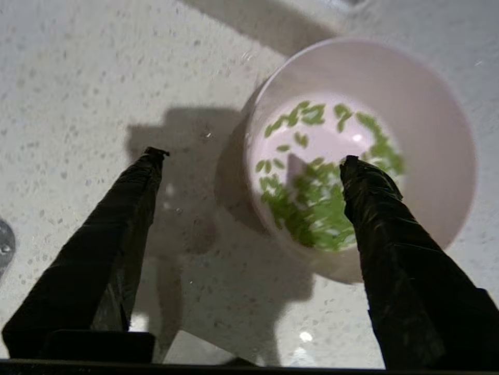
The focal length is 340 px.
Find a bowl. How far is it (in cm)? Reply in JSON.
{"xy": [351, 86], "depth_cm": 18.2}
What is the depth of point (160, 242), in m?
0.178
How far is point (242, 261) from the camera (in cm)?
18.4
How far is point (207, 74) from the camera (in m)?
0.193
